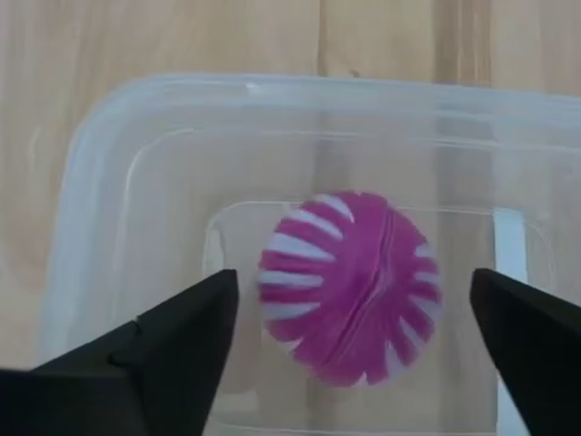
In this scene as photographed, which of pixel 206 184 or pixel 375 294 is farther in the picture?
pixel 206 184

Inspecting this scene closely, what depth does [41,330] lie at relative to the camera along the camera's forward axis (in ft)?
0.464

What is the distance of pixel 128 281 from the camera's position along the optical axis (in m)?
0.144

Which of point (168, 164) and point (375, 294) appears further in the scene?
point (168, 164)

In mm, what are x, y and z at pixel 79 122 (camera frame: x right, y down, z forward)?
(-80, -36, 155)

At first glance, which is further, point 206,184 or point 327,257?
point 206,184

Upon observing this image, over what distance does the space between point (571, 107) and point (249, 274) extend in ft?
0.367

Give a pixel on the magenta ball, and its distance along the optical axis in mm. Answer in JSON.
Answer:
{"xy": [349, 302], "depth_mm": 104}

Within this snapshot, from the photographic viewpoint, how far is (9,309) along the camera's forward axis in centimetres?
14.3

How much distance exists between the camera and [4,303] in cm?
14.4

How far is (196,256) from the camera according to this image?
14.4cm

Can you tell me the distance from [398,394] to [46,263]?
0.134 meters

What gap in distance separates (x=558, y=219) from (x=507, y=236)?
0.88 inches

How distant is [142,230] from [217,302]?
6.9cm

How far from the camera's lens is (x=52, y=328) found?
0.141 metres

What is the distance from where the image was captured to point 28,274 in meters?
0.145

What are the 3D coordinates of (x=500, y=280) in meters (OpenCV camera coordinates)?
(0.052, 0.015, 0.092)

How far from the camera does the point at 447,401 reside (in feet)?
0.438
